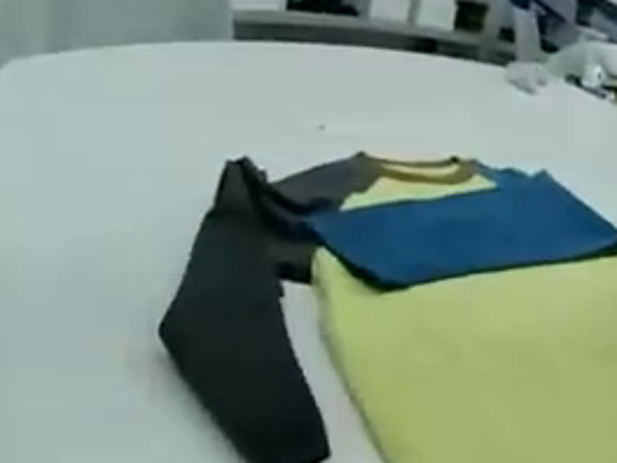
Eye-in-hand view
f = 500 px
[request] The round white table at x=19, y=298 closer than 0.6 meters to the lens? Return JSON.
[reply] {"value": true}
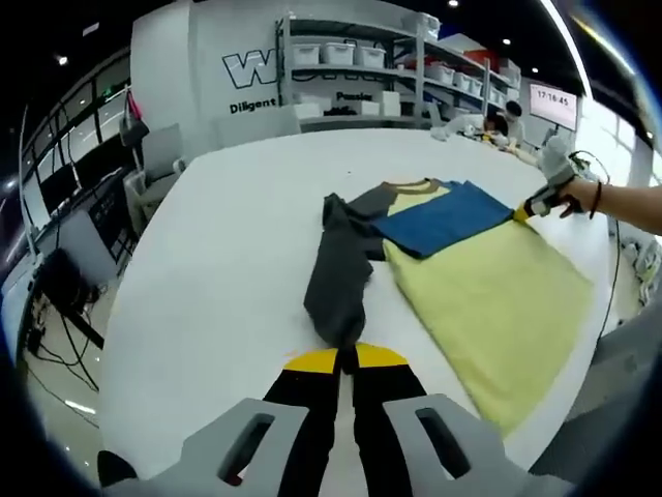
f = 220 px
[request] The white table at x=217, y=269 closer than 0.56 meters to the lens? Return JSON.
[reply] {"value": true}
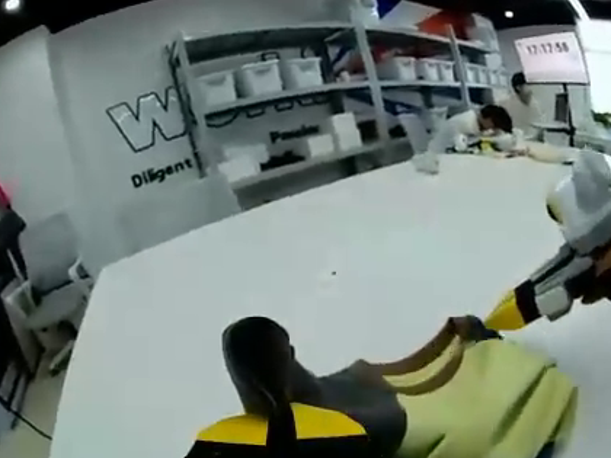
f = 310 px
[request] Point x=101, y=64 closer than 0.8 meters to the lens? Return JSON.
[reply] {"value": false}
